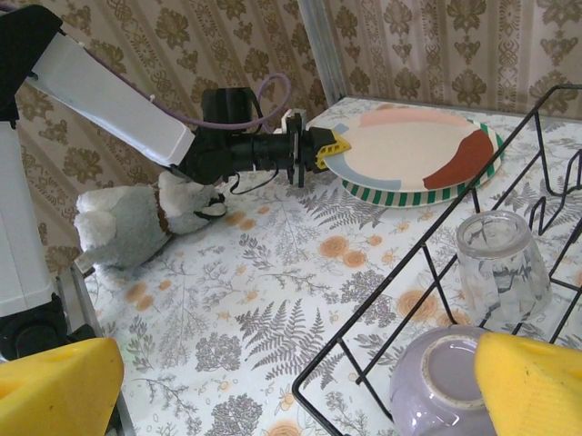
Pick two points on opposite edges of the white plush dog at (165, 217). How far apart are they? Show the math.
True span ~ 23.1 cm
Opposite edges: (80, 240), (223, 202)
Span in the image = sqrt((223 - 80)**2 + (240 - 202)**2) = 148 px
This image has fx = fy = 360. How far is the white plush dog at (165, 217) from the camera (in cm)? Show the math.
Distance from the camera = focal length * true span / span in the image = 360 * 23.1 / 148 = 56.2 cm
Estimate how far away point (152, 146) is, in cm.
43.7
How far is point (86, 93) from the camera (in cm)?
37.0
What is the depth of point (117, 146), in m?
0.688
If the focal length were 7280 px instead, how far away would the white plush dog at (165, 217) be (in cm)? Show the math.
Distance from the camera = focal length * true span / span in the image = 7280 * 23.1 / 148 = 1136.3 cm
